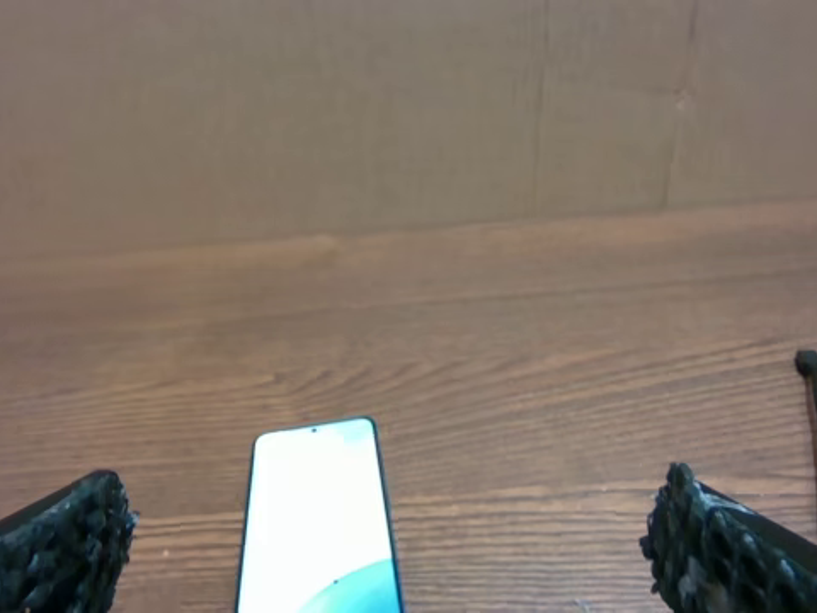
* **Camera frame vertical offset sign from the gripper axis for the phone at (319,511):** Down.
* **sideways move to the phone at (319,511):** Left 4.1 cm.
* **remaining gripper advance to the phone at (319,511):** 14.1 cm.
